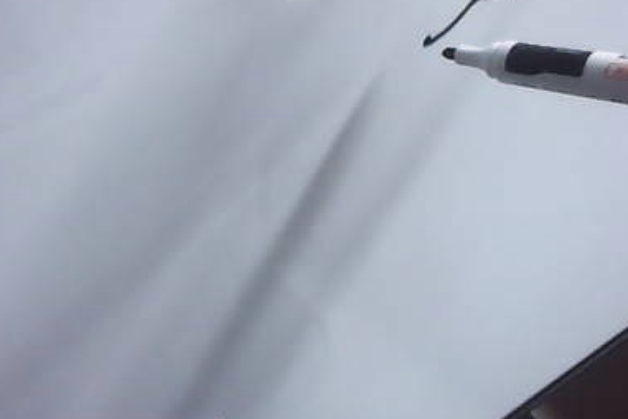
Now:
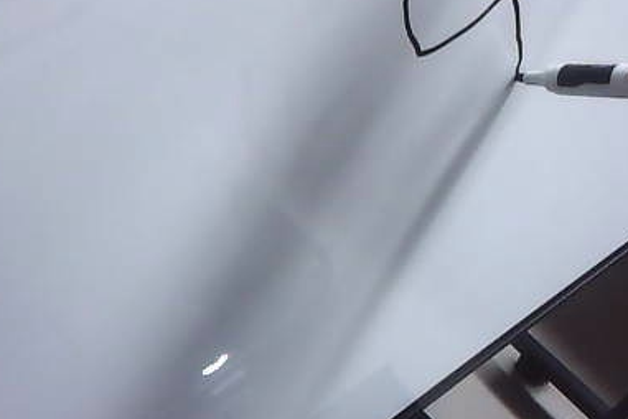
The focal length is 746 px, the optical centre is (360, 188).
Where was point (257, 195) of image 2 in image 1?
[271, 278]
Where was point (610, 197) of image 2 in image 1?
[610, 281]
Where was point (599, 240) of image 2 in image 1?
[598, 323]
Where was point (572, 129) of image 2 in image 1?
[573, 217]
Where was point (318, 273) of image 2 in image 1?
[325, 352]
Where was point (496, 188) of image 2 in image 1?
[499, 273]
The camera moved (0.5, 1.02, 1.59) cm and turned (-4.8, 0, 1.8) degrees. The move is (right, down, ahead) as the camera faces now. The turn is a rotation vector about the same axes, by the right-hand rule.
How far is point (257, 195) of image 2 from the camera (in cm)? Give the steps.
Same point in image 1: (271, 278)
Lens distortion: small
With the camera's turn undone = (271, 278) rotated by (4.8, 0, -1.8) degrees = (273, 218)
Disparity in y = 218 - 195 = 23 px
Pixels from centre = 218 - 188 = 30 px
Depth = (focal length * move down - pixels from centre * move ahead) / disparity = (746 * 1.02 - 30 * 1.59) / 23 = (760.92 - 47.7) / 23 = 713.22 / 23 = 31.0 cm
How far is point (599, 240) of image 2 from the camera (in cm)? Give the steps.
Same point in image 1: (598, 323)
Lens distortion: small
With the camera's turn undone = (598, 323) rotated by (4.8, 0, -1.8) degrees = (598, 252)
Disparity in y = 252 - 240 = 12 px
Pixels from centre = 252 - 188 = 64 px
Depth = (focal length * move down - pixels from centre * move ahead) / disparity = (746 * 1.02 - 64 * 1.59) / 12 = (760.92 - 101.76) / 12 = 659.16 / 12 = 54.9 cm
